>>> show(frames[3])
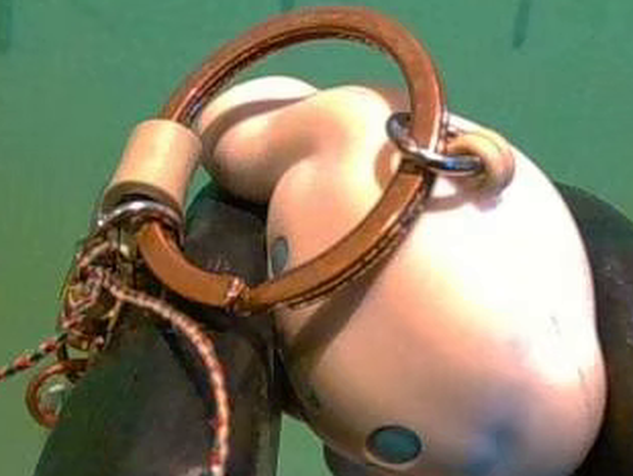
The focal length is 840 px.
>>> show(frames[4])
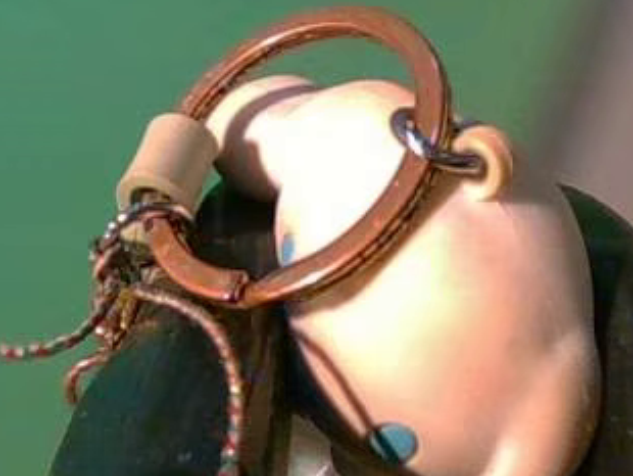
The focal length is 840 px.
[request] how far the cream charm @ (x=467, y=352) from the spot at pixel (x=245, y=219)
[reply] 2.6 cm
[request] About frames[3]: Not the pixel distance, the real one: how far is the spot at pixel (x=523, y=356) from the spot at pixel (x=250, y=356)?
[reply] 2.2 cm
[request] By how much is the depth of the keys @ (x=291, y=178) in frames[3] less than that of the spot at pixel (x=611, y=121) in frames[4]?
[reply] 35.7 cm
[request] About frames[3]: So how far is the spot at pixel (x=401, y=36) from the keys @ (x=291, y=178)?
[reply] 1.7 cm
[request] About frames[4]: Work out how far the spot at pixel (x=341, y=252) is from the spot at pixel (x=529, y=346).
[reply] 1.7 cm
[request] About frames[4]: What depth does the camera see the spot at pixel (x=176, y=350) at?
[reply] 6.7 cm
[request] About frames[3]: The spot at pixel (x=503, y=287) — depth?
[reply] 6.4 cm
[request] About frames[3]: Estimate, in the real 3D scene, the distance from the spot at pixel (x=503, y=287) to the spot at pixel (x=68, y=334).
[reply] 4.1 cm
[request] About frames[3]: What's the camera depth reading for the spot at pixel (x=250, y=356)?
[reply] 7.0 cm
